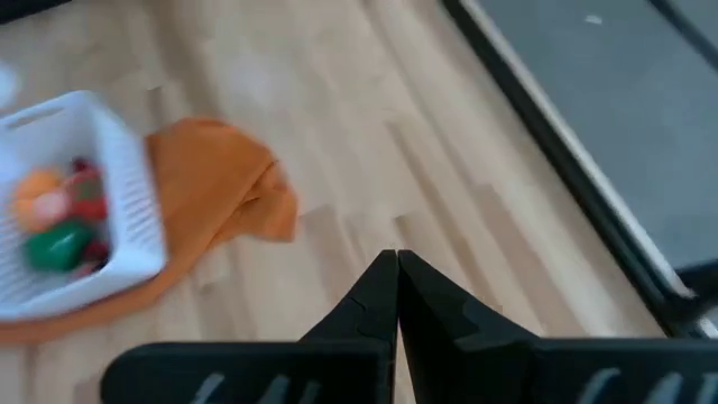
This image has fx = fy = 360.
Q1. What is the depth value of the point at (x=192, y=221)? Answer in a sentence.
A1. The distance between the lens and the point at (x=192, y=221) is 15.5 in.

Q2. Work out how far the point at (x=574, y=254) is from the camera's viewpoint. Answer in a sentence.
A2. In this image, the depth of the point at (x=574, y=254) is roughly 14.5 in.

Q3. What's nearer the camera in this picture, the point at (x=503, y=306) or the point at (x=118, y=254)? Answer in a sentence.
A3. When the point at (x=503, y=306) and the point at (x=118, y=254) are compared by distance to the camera, the closer is the point at (x=118, y=254).

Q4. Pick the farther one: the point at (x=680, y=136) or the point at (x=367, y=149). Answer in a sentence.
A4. From the camera's viewpoint, the farther of the point at (x=680, y=136) and the point at (x=367, y=149) is the point at (x=680, y=136).

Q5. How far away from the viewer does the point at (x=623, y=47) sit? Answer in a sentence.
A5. Looking through the camera, the point at (x=623, y=47) is about 59.3 in away.

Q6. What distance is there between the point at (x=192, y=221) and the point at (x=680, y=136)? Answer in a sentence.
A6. A straight line from the point at (x=192, y=221) to the point at (x=680, y=136) would be 66.2 in long.

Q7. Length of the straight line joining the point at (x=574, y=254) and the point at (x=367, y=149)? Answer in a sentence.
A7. The Euclidean distance from the point at (x=574, y=254) to the point at (x=367, y=149) measures 9.7 in.

